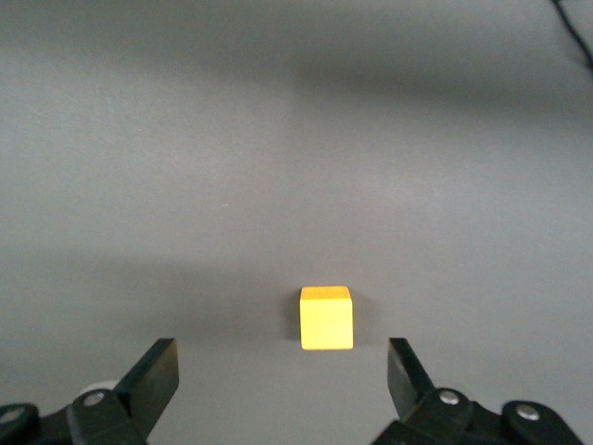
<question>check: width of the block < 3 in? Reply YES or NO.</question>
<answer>YES</answer>
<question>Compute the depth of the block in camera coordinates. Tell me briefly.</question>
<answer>Depth: 13.5 in.</answer>
